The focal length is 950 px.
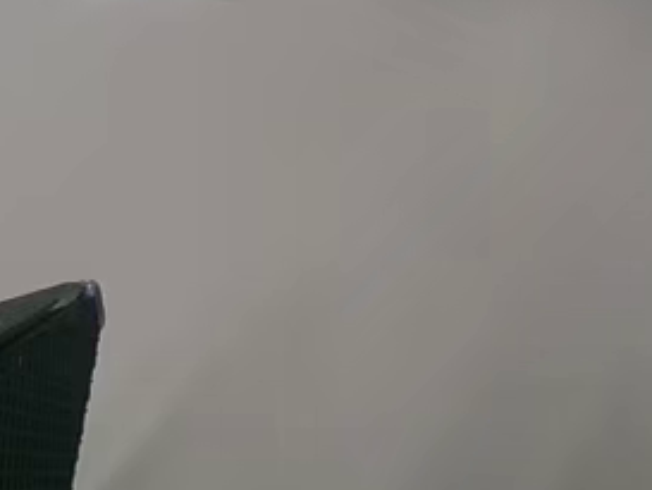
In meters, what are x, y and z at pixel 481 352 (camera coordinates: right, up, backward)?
(0.027, -0.019, -0.168)

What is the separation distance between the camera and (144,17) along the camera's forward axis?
251 mm

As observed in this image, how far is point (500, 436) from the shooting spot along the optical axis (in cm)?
15.5

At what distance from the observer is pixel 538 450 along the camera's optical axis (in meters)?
0.152

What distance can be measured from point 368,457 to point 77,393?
7.2 centimetres

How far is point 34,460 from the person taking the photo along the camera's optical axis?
0.269 ft

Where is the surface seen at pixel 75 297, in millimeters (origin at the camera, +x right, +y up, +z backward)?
(-26, -6, -99)

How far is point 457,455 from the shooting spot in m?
0.155

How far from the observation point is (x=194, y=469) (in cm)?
15.7

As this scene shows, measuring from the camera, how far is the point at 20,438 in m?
0.079

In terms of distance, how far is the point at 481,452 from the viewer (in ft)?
0.506

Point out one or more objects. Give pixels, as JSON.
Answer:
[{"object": "smooth matt cream table", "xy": [364, 271]}]
